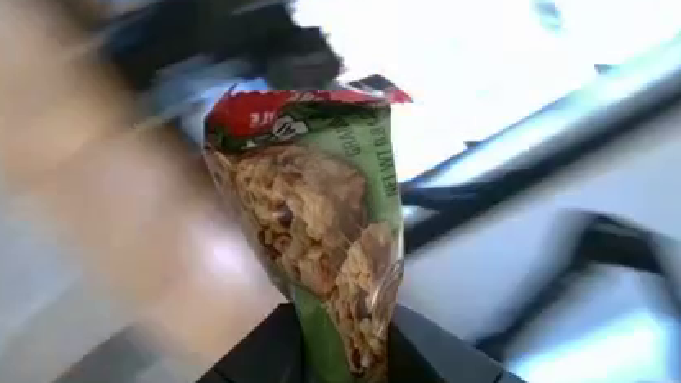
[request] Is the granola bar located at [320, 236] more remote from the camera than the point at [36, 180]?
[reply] No
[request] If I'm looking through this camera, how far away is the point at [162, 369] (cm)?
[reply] 31.9 centimetres
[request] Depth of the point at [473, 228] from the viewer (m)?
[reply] 0.825 metres
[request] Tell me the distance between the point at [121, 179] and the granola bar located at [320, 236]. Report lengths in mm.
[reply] 440 millimetres
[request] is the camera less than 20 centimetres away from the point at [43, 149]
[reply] No
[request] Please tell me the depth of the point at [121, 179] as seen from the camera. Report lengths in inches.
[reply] 18.8 inches
